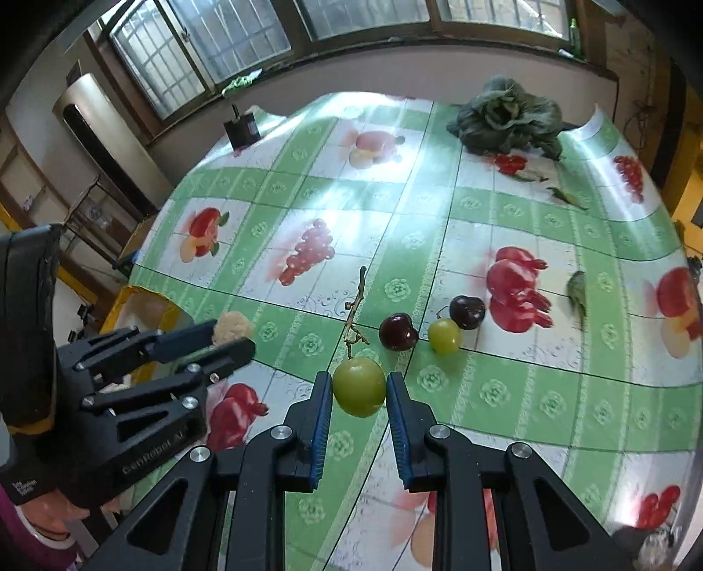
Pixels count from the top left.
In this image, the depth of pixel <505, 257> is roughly 0.22 m.
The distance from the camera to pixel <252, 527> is 0.04 m.
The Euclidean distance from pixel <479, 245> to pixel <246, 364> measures 0.22 m.
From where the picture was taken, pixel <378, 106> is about 0.37 m away.
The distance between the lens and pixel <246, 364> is 0.16 m.
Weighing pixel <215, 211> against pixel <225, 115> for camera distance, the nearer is pixel <215, 211>.
